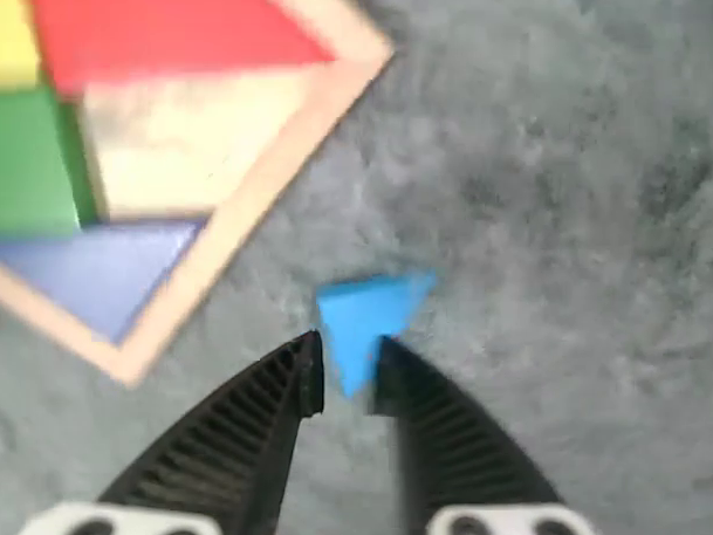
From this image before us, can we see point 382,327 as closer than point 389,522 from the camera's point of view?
Yes

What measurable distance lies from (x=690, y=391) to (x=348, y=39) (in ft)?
0.48

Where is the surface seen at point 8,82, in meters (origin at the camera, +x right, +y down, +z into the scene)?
(-0.085, -0.045, 0.130)

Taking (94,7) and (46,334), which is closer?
(94,7)

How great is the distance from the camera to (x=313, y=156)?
5.65 inches

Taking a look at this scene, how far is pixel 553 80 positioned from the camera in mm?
135

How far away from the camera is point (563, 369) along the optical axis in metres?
0.16

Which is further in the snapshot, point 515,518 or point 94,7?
point 94,7

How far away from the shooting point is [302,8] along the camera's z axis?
12.4 centimetres

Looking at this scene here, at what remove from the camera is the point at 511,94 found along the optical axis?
13.6cm

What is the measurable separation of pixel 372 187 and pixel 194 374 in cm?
8.3

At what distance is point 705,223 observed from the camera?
145 mm

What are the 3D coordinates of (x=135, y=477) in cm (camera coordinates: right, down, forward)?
(-3.4, 3.2, 8.2)

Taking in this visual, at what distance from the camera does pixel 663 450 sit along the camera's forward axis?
0.17 meters

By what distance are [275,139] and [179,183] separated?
3.1 centimetres

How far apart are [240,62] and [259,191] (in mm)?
32

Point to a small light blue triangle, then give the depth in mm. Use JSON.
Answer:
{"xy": [364, 317], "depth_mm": 148}

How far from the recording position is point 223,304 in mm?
161
